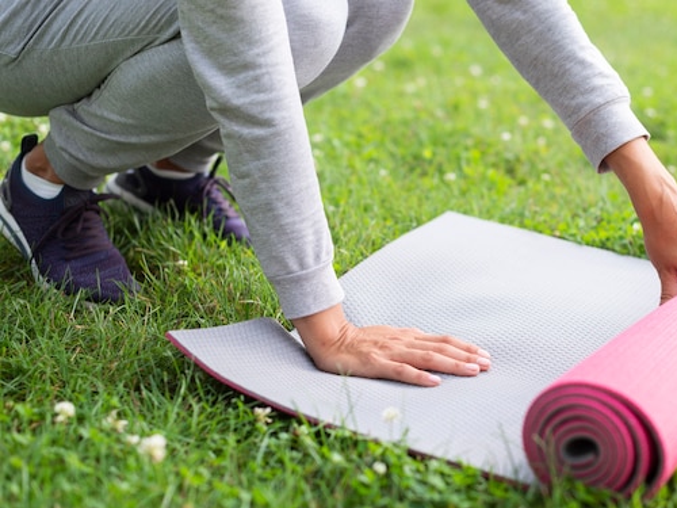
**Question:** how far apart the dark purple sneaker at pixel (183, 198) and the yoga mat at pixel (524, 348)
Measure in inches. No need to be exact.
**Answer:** That's roughly 22 in.

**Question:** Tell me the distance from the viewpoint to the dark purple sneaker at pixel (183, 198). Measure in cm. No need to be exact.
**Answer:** It's about 189 cm away.

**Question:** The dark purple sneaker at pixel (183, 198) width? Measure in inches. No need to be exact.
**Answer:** Maybe 3 in.

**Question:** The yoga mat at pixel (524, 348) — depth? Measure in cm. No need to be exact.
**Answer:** It's about 156 cm away.

